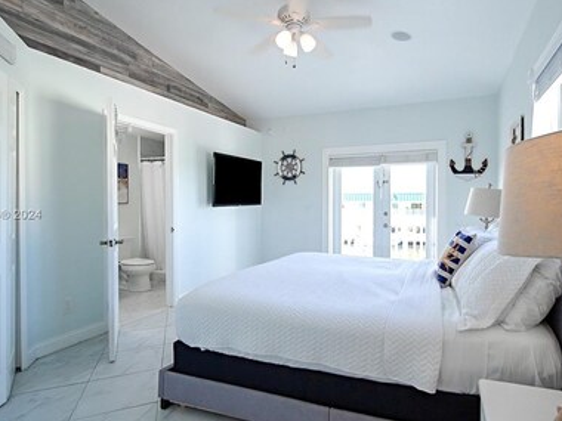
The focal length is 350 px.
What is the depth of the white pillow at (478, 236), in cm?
222.7
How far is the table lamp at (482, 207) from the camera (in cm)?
257.6
